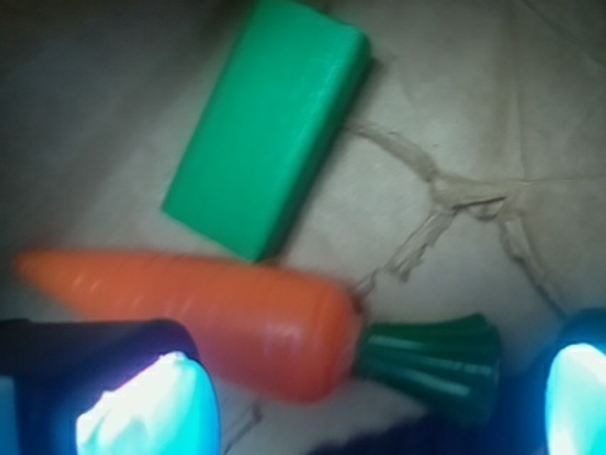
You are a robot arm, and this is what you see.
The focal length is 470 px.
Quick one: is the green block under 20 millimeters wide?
no
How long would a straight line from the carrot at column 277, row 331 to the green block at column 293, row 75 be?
62 millimeters
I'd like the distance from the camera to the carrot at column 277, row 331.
104 millimeters
